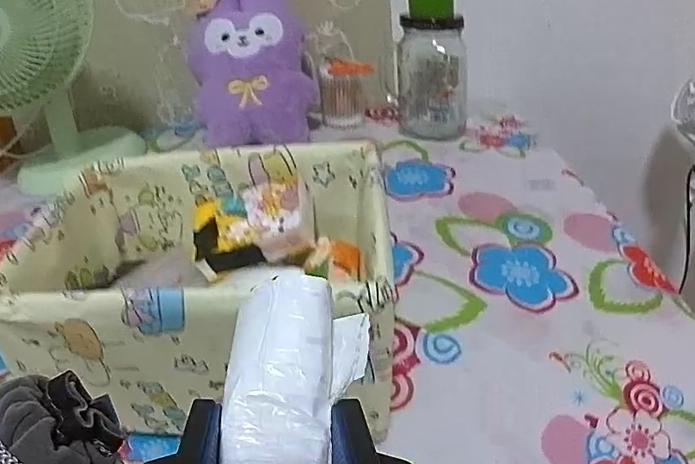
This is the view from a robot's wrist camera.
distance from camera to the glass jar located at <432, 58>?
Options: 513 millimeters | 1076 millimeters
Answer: 513 millimeters
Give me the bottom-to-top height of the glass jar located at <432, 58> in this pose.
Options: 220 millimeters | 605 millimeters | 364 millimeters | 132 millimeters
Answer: 132 millimeters
